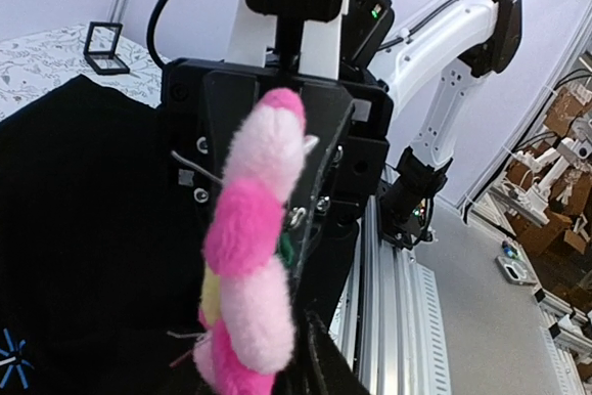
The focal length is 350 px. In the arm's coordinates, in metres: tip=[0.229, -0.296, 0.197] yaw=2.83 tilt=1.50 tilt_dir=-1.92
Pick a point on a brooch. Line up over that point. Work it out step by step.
Brooch: at (249, 255)
Going straight down, the gripper lands: below the image
Offset right in the image ≈ -0.025 m
Offset up in the image ≈ -0.022 m, ignoring height (the point only appears above the landing spot because of the viewpoint)
Image right, in the arm's axes = (cos(yaw), sin(yaw)) = (cos(2.83), sin(2.83)) = (-0.952, 0.307)
Image up, in the arm's axes = (-sin(yaw), cos(yaw)) = (-0.307, -0.952)
Move = offset right × image right + offset up × image up = -0.025 × (-0.952, 0.307) + (-0.022) × (-0.307, -0.952) = (0.031, 0.013) m
Target = tip + move = (0.229, -0.296) + (0.031, 0.013) = (0.260, -0.283) m
Distance to move = √(0.031² + 0.013²) = 0.034 m
Lined up before moving (within 0.02 m)? 0.034 ≥ 0.02, so no
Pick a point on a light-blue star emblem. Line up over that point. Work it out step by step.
Light-blue star emblem: at (9, 357)
Going straight down, the gripper lands: below the image
Offset right in the image ≈ -0.116 m
Offset up in the image ≈ 0.023 m
Image right, in the arm's axes = (cos(yaw), sin(yaw)) = (cos(2.83), sin(2.83)) = (-0.952, 0.307)
Image up, in the arm's axes = (-sin(yaw), cos(yaw)) = (-0.307, -0.952)
Move = offset right × image right + offset up × image up = -0.116 × (-0.952, 0.307) + 0.023 × (-0.307, -0.952) = (0.103, -0.058) m
Target = tip + move = (0.229, -0.296) + (0.103, -0.058) = (0.332, -0.354) m
Distance to move = √(0.103² + (-0.058)²) = 0.118 m
Lined up before moving (within 0.02 m)? 0.118 ≥ 0.02, so no
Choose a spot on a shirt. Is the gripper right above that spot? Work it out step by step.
Shirt: at (51, 215)
Going straight down, the gripper lands: below the image
Offset right in the image ≈ -0.145 m
Offset up in the image ≈ 0.173 m
Image right, in the arm's axes = (cos(yaw), sin(yaw)) = (cos(2.83), sin(2.83)) = (-0.952, 0.307)
Image up, in the arm's axes = (-sin(yaw), cos(yaw)) = (-0.307, -0.952)
Move = offset right × image right + offset up × image up = -0.145 × (-0.952, 0.307) + 0.173 × (-0.307, -0.952) = (0.085, -0.209) m
Target = tip + move = (0.229, -0.296) + (0.085, -0.209) = (0.314, -0.505) m
Distance to move = √(0.085² + (-0.209)²) = 0.226 m
Lined up (within 0.02 m)? 0.226 ≥ 0.02, so no
